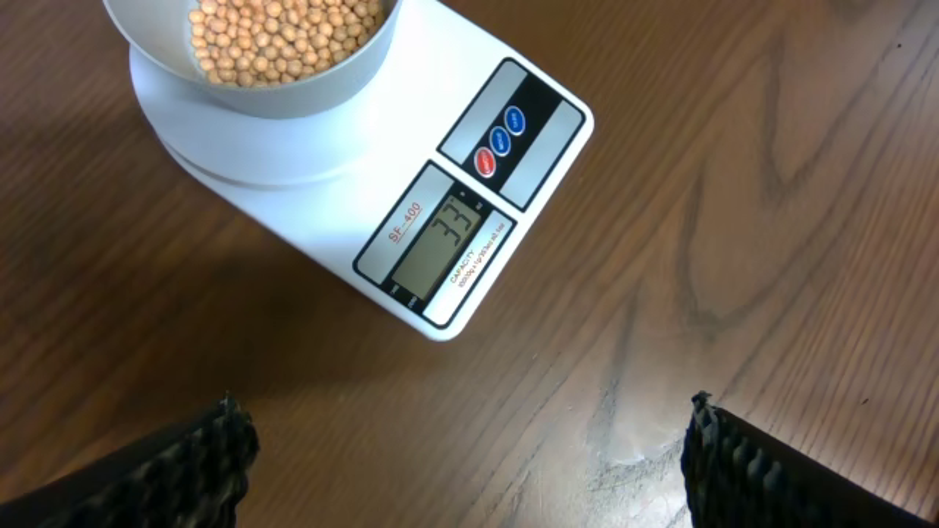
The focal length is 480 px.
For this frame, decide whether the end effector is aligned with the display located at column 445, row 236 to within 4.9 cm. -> yes
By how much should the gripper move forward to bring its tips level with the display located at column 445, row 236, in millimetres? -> 150 mm
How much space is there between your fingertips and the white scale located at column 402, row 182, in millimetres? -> 165 mm
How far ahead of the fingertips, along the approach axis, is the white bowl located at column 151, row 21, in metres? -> 0.151 m
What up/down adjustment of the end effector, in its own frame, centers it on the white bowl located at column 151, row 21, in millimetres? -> up 77 mm
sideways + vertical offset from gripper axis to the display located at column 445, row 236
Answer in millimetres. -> left 14 mm, down 21 mm
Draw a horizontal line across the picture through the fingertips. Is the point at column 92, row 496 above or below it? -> below
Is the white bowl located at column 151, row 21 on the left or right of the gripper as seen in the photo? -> left
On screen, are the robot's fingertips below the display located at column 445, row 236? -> yes
